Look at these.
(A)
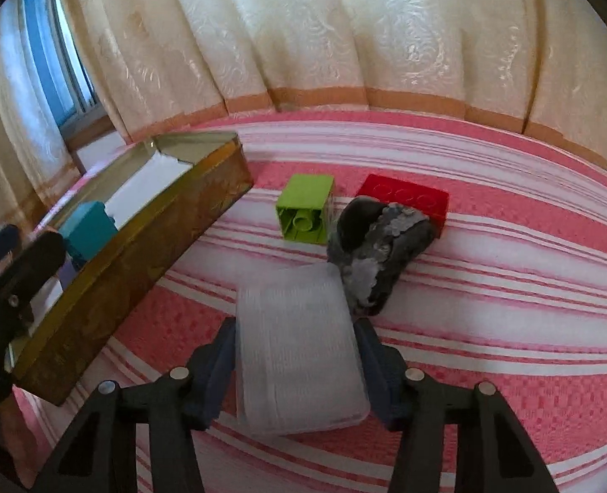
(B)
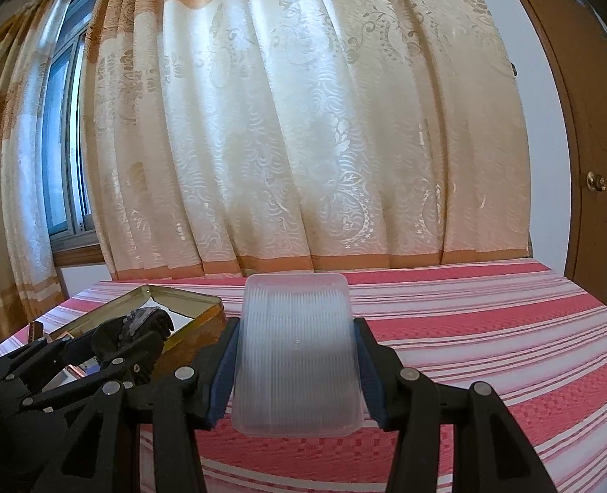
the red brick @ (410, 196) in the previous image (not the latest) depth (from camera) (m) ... 0.164
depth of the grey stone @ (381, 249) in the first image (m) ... 0.129
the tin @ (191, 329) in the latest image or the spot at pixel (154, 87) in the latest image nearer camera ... tin @ (191, 329) in the latest image
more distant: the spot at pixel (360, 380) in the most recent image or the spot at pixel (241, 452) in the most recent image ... spot at pixel (241, 452) in the most recent image
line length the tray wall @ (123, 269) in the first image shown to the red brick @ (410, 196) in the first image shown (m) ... 0.203
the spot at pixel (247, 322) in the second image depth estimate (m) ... 0.112
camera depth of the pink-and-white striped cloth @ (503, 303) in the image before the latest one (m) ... 0.120
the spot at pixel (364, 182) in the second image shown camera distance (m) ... 0.448
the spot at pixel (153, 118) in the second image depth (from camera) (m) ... 0.446
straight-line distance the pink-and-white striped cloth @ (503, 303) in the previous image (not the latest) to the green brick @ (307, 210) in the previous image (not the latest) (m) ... 0.139
